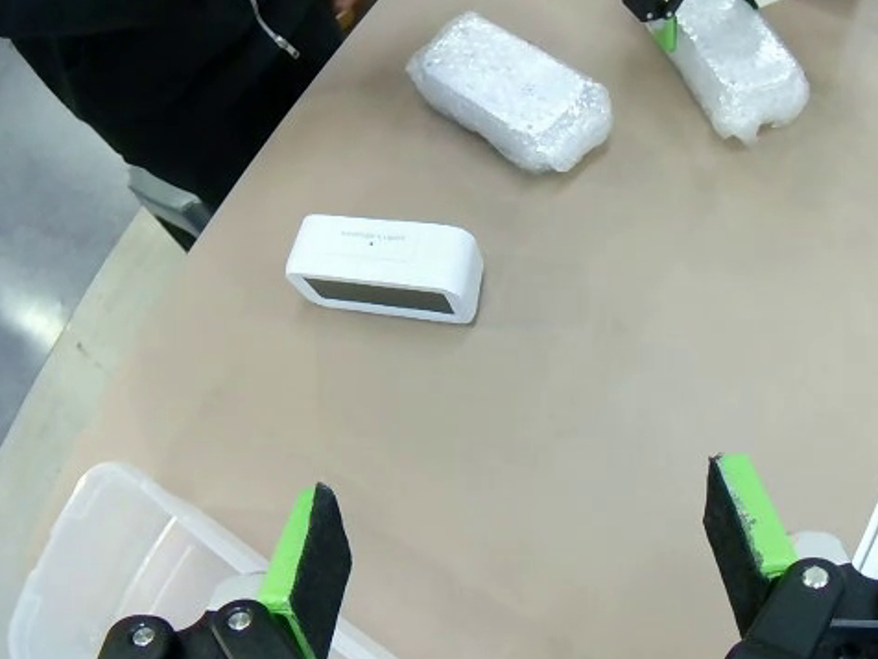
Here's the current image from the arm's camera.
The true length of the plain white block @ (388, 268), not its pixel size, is 0.139 m.
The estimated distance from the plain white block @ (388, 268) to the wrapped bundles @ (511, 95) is 0.173 m.
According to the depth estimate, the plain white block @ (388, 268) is 0.449 m from the camera.
